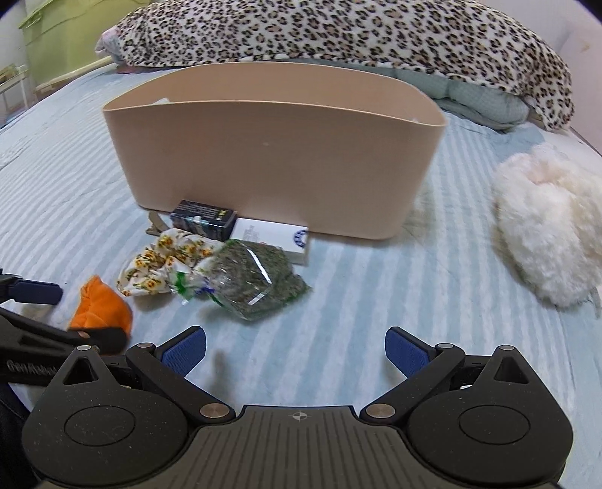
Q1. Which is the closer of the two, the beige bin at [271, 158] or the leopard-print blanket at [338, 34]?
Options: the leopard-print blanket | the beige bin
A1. the beige bin

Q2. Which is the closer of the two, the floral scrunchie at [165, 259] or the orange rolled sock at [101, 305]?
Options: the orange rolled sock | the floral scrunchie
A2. the orange rolled sock

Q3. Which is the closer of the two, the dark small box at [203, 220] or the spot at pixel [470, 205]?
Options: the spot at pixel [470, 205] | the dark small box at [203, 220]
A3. the dark small box at [203, 220]

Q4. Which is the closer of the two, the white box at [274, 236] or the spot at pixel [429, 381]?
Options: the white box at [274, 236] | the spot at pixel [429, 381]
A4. the spot at pixel [429, 381]

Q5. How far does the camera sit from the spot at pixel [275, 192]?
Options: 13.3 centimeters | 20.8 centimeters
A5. 20.8 centimeters

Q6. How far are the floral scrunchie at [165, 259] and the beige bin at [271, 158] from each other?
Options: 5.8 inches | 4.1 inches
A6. 4.1 inches

